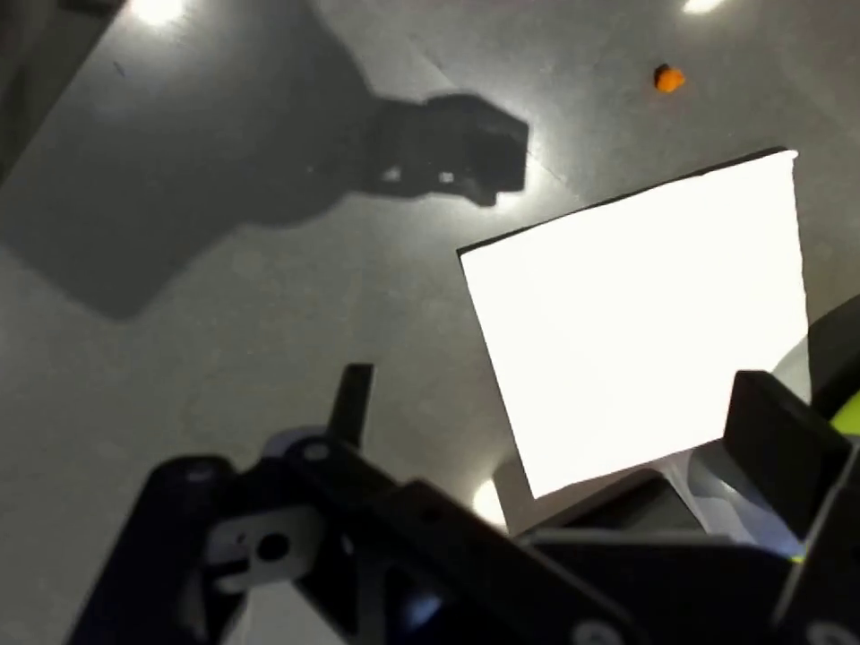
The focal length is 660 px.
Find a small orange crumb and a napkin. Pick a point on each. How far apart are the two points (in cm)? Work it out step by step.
Small orange crumb: at (670, 78), depth ≈ 28.3 cm
Napkin: at (640, 313), depth ≈ 32.9 cm
Gap in the image plane ≈ 10.1 cm
Depth gap = 32.9 − 28.3 = 4.6 cm
Total distance = √(gap in the image plane² + depth gap²) = √(10.1² + 4.6²) = 11.1 cm
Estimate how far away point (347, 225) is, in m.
0.30
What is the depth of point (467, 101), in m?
0.28
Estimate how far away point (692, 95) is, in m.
0.29
